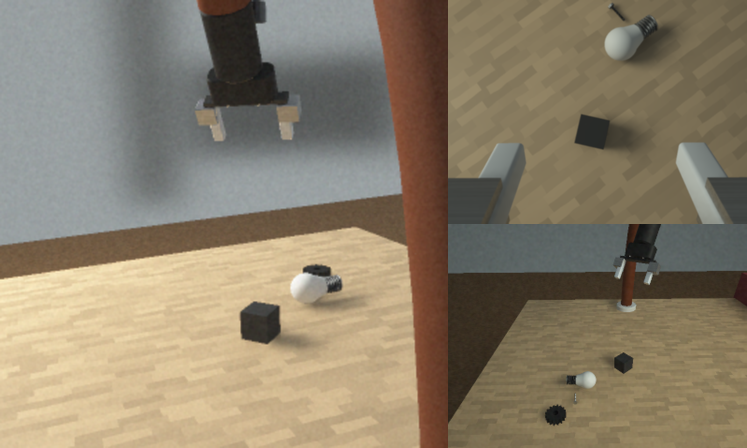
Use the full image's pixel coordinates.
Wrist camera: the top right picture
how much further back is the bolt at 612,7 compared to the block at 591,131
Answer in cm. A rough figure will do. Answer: 5
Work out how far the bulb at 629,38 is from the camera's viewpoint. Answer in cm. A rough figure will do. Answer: 35
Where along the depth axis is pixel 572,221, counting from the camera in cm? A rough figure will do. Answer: 37
